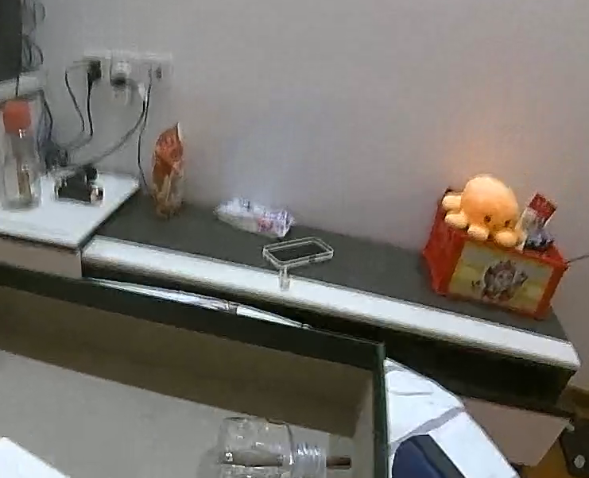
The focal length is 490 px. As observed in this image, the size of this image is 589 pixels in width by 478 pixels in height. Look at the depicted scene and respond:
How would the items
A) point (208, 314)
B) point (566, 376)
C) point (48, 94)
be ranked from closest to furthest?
point (208, 314) < point (566, 376) < point (48, 94)

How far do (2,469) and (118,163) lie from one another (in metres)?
1.177

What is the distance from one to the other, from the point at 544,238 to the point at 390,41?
1.969 feet

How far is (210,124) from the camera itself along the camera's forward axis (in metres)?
1.207

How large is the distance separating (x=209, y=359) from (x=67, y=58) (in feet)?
3.817

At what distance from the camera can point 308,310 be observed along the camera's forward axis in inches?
38.37

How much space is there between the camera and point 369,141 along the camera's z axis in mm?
1195

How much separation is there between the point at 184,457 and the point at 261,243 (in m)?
0.916

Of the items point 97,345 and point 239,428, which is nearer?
point 239,428

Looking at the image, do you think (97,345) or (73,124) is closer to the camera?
(97,345)

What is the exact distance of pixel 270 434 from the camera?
0.256m

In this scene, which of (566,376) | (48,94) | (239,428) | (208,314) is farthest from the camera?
(48,94)

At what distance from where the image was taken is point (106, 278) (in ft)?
3.258

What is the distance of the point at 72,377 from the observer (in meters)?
0.274

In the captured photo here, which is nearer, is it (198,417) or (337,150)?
(198,417)

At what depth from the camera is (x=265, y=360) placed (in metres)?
0.283

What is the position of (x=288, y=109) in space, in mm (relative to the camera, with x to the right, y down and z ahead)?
(-7, -316, 1180)

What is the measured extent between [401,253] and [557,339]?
1.503 ft

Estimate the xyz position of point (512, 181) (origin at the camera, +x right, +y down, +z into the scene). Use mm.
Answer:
(577, -161, 1196)

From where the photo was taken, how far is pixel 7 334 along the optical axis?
0.931 feet

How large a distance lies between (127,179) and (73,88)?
0.295 m

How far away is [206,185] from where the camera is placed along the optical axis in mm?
1279

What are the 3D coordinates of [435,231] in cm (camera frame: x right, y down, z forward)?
(35.6, -2.5, 120.3)
